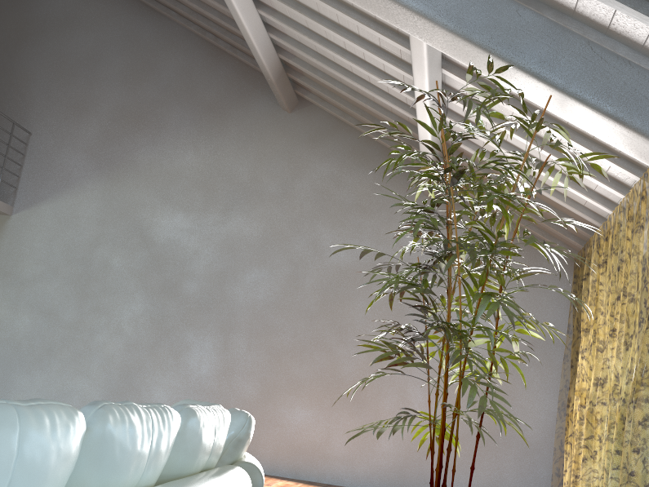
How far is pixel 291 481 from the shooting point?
734 centimetres

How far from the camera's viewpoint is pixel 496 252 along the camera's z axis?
318cm

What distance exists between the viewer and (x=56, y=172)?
8.90m

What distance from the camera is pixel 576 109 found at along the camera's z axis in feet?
11.6

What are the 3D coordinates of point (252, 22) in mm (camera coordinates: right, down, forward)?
(-659, -2039, 6758)

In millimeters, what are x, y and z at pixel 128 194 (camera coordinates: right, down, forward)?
(-2309, -576, 8680)

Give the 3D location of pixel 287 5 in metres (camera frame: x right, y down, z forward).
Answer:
(-0.31, -2.01, 6.18)

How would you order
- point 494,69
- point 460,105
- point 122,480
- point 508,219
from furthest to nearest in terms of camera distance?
point 460,105 → point 494,69 → point 508,219 → point 122,480

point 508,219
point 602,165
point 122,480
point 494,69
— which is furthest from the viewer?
point 602,165

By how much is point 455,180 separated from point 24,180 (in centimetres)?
729

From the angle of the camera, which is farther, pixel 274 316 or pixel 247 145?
pixel 247 145

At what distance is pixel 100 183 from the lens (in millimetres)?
8767

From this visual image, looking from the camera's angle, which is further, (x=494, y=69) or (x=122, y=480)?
(x=494, y=69)

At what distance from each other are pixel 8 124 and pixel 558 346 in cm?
705

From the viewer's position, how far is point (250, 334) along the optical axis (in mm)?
8043

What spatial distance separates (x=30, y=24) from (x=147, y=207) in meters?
3.01

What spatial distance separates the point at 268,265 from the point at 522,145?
3389mm

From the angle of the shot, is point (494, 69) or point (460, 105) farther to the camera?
point (460, 105)

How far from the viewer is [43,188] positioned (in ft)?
29.1

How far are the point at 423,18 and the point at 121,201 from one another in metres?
5.80

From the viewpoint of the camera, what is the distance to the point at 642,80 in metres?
3.39

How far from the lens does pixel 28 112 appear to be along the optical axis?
9157 mm

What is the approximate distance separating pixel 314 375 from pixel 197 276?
177 cm
